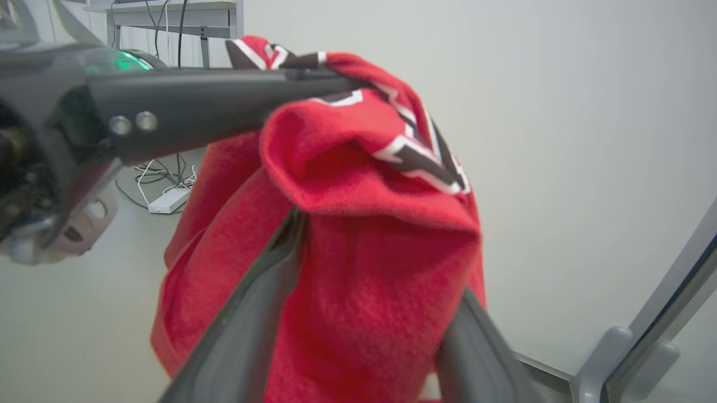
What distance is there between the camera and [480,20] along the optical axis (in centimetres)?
44.6

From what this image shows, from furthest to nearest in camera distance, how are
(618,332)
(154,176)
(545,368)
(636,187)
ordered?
(154,176), (545,368), (618,332), (636,187)

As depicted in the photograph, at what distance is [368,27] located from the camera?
533 mm

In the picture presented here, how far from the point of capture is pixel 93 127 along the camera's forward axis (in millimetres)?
62

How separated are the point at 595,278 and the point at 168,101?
26.08 inches

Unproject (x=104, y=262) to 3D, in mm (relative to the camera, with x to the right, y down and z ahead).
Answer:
(-776, 197, 815)

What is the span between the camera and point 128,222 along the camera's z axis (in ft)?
3.347

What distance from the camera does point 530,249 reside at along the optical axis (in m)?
0.522

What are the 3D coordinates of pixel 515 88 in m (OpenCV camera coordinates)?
(0.268, -0.186, 0.453)

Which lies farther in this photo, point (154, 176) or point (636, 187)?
point (154, 176)

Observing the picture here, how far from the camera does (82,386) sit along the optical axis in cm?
50.1

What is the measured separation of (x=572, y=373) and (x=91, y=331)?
1083 mm

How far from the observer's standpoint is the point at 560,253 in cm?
50.0

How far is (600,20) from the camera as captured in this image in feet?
1.234

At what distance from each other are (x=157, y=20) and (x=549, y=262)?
1457 millimetres

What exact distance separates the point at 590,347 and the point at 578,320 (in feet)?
0.223

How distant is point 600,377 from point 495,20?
2.364 feet

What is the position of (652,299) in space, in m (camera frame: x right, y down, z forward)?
(0.523, 0.177, 0.452)

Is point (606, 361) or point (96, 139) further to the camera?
point (606, 361)

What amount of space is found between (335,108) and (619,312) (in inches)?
27.11

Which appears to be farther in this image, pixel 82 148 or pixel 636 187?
pixel 636 187

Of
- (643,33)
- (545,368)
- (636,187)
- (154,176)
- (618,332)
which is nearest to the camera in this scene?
(643,33)

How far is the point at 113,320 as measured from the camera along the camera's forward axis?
641 mm
